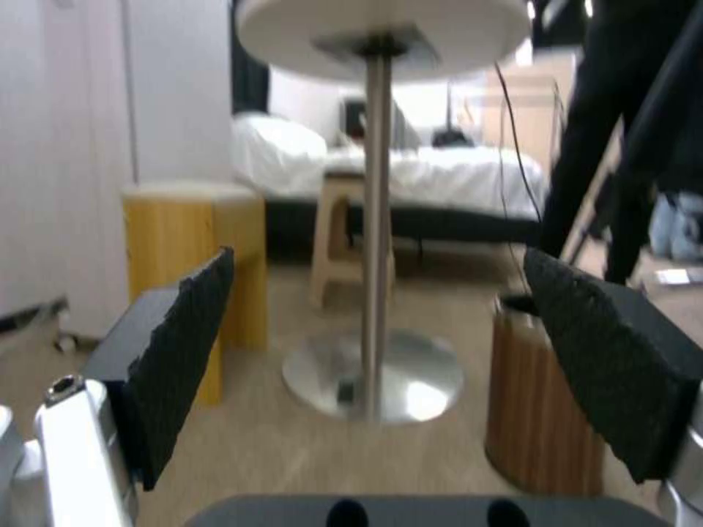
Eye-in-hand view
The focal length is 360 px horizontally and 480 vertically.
please estimate depth for the brown wood-grain bin at pixel (542, 410)
Tell me briefly.
Answer:
Maybe 68.1 centimetres.
Which of the spot at (287, 143) and the spot at (177, 85) is the camera farther from? Answer in a sentence.
Answer:
The spot at (287, 143) is the more distant one.
Do you think the spot at (372, 372) or the spot at (492, 274) is closer to the camera? Answer in a sentence.
Answer:
The nearer one is the spot at (372, 372).
Along the viewing direction, how far away is the spot at (135, 215)? Answer in a sentence.
Answer:
I'd estimate 90.2 centimetres.
